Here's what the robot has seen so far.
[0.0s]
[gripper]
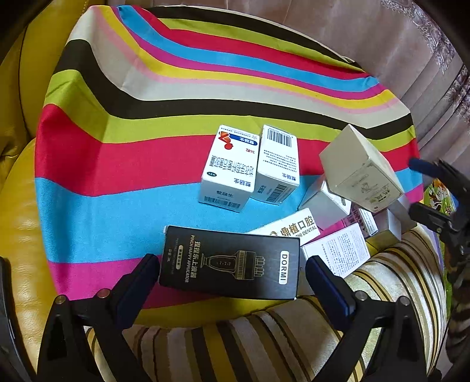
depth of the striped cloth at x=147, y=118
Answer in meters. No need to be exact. about 0.19 metres
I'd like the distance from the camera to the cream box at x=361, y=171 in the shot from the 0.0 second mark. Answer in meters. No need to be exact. about 0.12 metres
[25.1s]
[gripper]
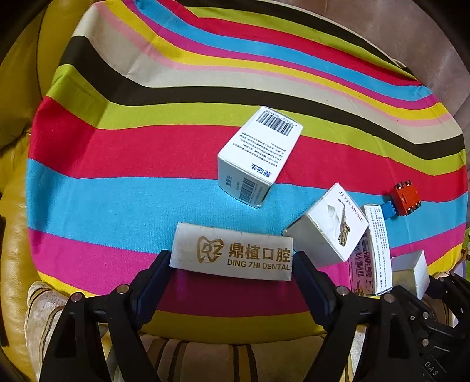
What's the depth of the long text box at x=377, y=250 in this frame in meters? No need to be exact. about 0.10 metres
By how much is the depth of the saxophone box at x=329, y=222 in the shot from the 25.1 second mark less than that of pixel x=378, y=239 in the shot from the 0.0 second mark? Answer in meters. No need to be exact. 0.08 metres
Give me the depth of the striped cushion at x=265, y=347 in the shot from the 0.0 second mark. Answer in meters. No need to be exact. about 0.08 metres
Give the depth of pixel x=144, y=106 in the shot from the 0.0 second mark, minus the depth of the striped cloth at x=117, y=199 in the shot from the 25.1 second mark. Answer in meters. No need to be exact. 0.07 metres
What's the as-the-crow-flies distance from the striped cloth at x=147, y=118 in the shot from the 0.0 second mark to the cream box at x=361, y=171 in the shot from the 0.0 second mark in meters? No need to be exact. about 0.24 metres
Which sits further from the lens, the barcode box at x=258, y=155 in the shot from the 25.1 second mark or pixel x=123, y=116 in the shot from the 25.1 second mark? pixel x=123, y=116 in the shot from the 25.1 second mark
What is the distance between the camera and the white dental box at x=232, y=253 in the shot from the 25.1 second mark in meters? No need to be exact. about 0.11 metres
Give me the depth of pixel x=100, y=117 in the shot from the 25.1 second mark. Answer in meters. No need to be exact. about 0.16 metres
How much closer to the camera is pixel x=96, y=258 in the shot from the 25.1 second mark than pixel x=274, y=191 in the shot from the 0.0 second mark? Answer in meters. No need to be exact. 0.05 metres
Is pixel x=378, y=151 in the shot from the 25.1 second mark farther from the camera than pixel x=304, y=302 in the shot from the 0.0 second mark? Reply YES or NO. YES
